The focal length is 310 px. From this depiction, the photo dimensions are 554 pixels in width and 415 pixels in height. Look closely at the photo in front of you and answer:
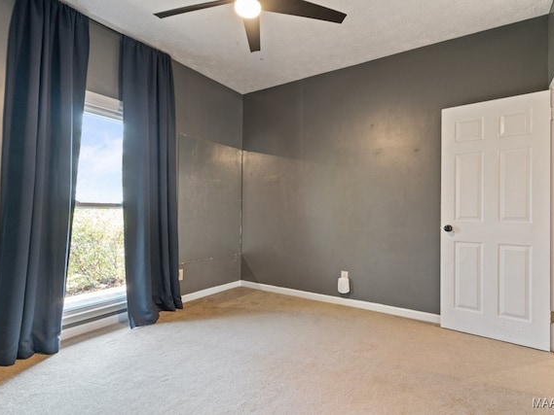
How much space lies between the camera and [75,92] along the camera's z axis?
8.55ft

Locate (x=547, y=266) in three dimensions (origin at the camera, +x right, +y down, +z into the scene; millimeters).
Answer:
(2139, 469, 2375)

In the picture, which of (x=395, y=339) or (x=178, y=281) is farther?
(x=178, y=281)

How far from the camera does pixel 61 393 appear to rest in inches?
73.1

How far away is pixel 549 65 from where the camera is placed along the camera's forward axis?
2495 millimetres

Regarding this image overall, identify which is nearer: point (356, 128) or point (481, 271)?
point (481, 271)

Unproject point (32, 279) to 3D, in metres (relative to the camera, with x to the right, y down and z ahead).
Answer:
(-1.80, 0.53, 2.29)

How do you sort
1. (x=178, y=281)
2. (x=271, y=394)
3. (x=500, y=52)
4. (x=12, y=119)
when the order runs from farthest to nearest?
(x=178, y=281) → (x=500, y=52) → (x=12, y=119) → (x=271, y=394)

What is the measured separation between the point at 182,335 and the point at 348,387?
1484 millimetres

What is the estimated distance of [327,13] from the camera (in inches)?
84.4

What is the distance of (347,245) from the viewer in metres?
3.55

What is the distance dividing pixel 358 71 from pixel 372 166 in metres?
1.12

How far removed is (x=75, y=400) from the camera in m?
1.78

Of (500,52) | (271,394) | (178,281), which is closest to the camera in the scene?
(271,394)

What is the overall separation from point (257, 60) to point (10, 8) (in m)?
2.09

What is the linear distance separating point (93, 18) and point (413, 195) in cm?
343

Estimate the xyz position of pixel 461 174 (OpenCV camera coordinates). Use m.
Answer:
(1.68, -0.30, 2.76)

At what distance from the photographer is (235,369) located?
6.93 ft

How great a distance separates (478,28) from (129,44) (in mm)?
3282

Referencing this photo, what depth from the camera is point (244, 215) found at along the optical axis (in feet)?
14.5

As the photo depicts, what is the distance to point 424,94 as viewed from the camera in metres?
3.09

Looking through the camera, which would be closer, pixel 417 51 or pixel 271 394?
pixel 271 394

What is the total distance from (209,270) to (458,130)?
3184 millimetres
